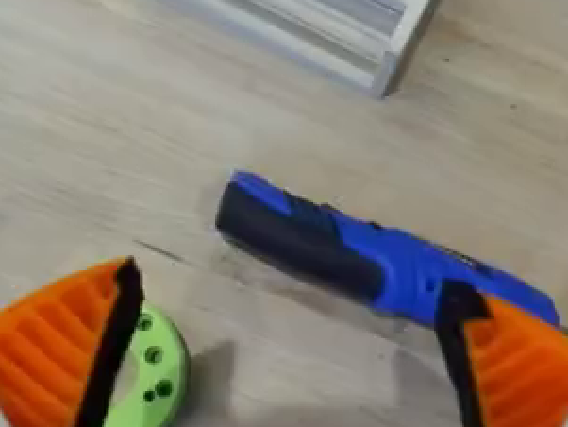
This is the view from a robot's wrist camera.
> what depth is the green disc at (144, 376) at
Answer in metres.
0.366 m.
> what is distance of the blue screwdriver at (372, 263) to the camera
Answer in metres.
0.369 m.
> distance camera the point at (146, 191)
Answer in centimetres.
42.1 cm.
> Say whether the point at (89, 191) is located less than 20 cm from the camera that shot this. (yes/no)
No.
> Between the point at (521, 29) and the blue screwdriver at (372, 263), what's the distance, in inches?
8.7 in.
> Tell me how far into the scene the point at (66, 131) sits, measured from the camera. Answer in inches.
16.9 in.
